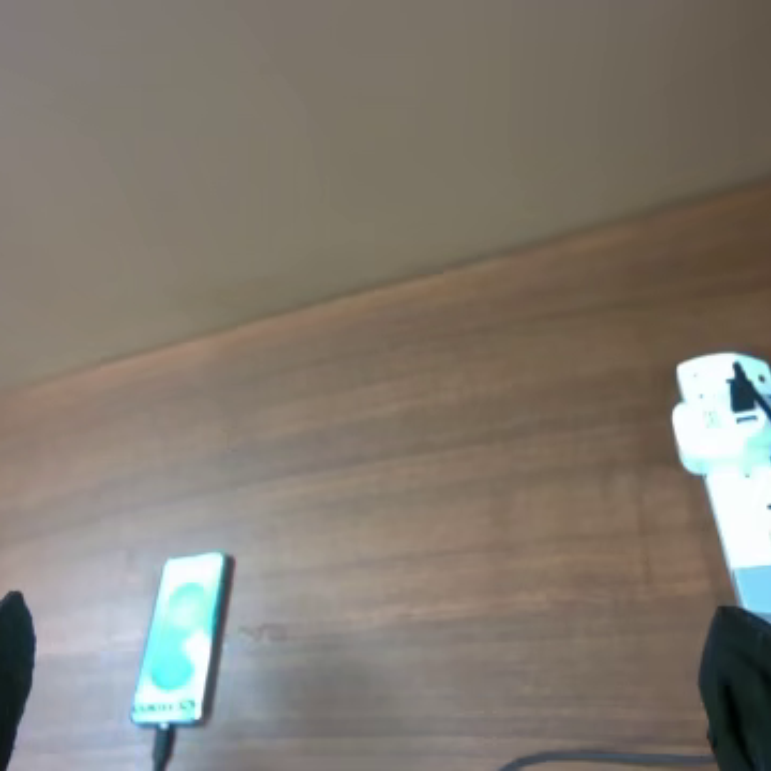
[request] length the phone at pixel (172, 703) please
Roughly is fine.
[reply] Around 14 centimetres
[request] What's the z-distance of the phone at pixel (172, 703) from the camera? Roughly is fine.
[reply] Around 57 centimetres
